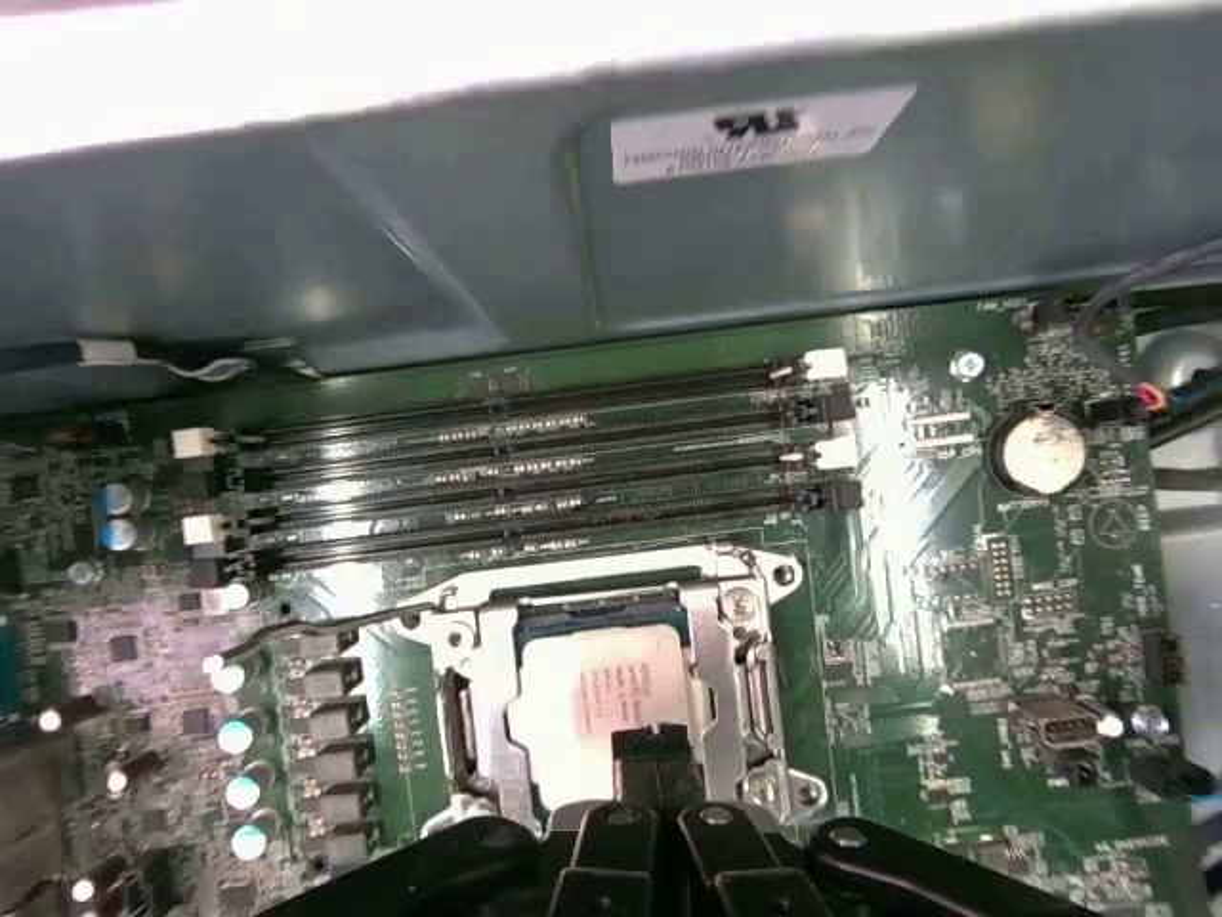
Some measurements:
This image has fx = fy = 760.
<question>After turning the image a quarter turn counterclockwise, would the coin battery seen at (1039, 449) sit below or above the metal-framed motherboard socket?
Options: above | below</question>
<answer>above</answer>
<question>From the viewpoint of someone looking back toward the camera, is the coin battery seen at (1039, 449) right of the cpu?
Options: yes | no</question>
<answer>no</answer>
